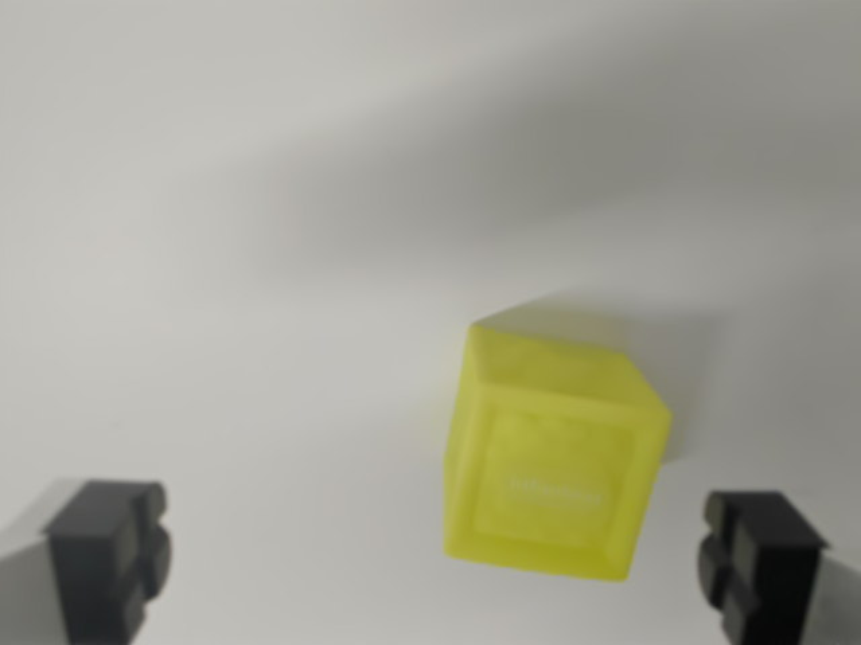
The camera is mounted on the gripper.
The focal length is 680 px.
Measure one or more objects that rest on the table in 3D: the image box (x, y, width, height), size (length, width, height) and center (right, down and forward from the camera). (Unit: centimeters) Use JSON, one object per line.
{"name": "yellow cube", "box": [444, 327, 227, 253], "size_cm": [5.7, 5.5, 5.4], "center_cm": [3.5, 3.8, 21.7]}

